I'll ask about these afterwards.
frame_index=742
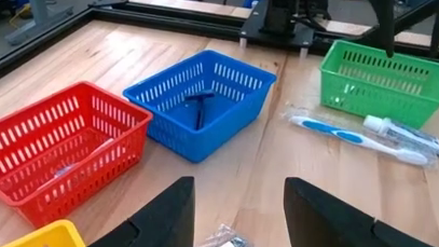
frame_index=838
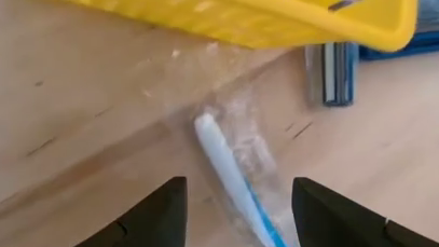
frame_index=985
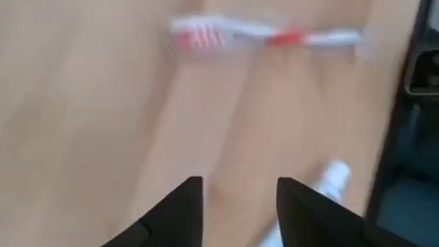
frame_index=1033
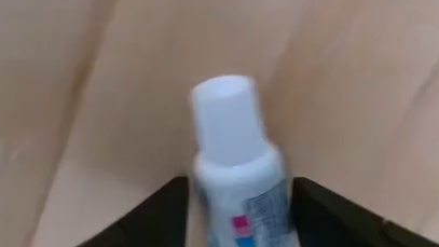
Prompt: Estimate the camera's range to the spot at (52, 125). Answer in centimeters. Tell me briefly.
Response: The camera is 8.6 centimeters from the spot at (52, 125).

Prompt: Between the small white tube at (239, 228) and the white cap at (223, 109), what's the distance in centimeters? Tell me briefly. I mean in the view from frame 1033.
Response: Around 3.3 centimeters, point to point.

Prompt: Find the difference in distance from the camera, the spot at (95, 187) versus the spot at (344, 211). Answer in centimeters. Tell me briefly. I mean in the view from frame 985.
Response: I'd say 11.2 centimeters.

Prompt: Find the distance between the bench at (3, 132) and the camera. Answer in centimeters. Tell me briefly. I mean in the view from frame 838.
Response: Its depth is about 9.5 centimeters.

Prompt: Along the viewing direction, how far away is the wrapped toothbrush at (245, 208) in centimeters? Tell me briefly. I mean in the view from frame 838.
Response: The depth is 12.5 centimeters.

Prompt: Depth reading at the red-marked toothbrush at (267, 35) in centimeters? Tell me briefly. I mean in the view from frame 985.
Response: Looks like 24.3 centimeters.

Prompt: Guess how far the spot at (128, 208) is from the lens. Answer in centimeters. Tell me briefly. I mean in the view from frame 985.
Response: Somewhere near 20.0 centimeters.

